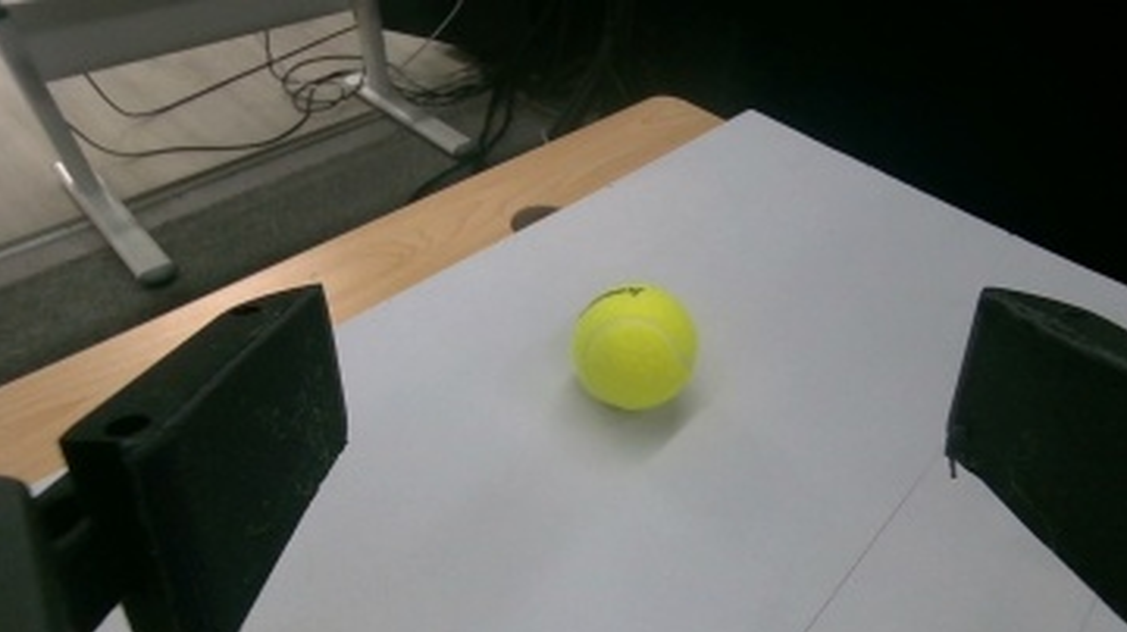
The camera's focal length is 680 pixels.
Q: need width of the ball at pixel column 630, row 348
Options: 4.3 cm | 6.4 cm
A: 6.4 cm
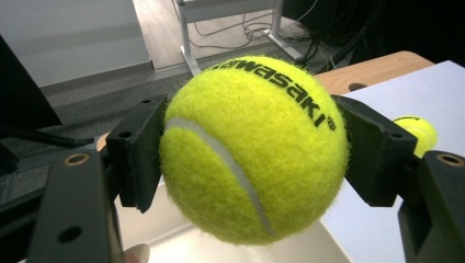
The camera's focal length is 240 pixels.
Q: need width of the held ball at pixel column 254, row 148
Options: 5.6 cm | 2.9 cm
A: 5.6 cm
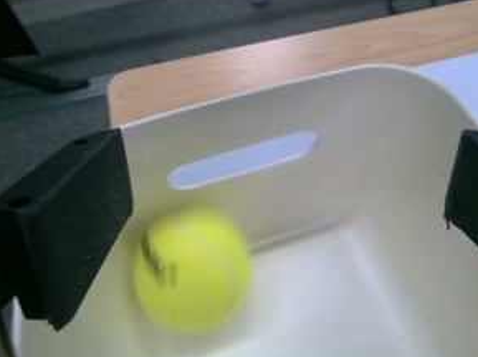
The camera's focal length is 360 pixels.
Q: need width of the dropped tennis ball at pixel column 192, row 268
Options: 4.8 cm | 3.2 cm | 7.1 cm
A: 7.1 cm
